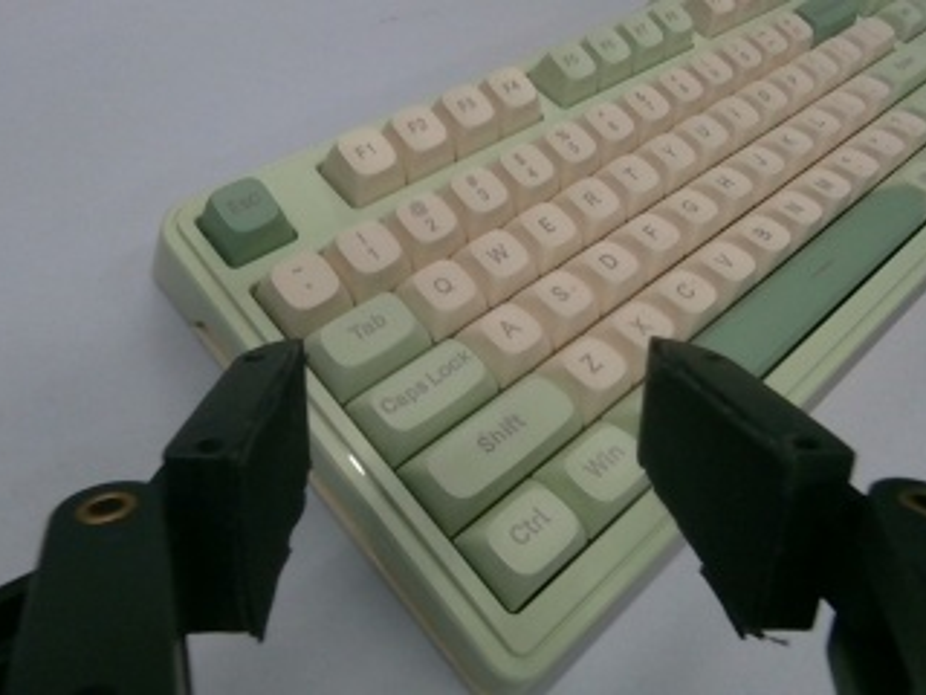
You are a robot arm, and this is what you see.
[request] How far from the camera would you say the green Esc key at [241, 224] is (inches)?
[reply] That's 6.1 inches.
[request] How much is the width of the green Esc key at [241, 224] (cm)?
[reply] 1.8 centimeters or so.
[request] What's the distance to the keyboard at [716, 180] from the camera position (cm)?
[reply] Depth: 19.2 centimeters.
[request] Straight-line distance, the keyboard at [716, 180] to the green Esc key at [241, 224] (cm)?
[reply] 14.2 centimeters
